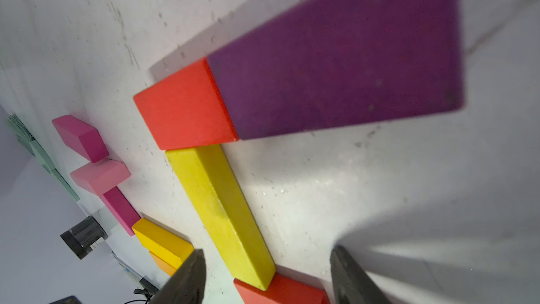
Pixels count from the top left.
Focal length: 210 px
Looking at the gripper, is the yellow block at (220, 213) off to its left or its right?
Confirmed: left.
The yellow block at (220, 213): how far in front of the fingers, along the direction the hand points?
The yellow block at (220, 213): 1.8 centimeters.
